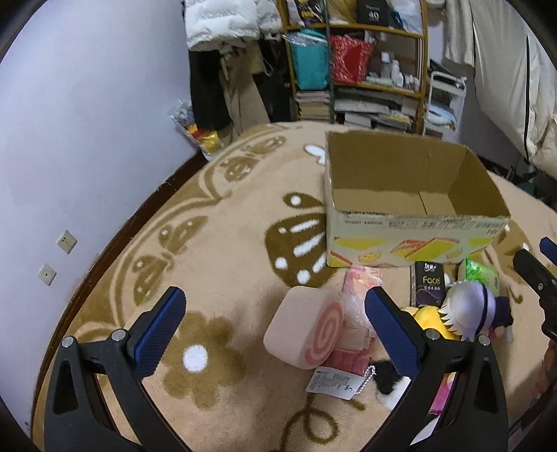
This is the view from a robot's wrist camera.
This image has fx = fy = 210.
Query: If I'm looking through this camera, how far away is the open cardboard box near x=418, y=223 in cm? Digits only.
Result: 16.9
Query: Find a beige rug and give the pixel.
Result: x=216, y=264
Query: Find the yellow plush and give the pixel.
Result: x=430, y=320
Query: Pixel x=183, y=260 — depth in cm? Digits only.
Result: 29.7
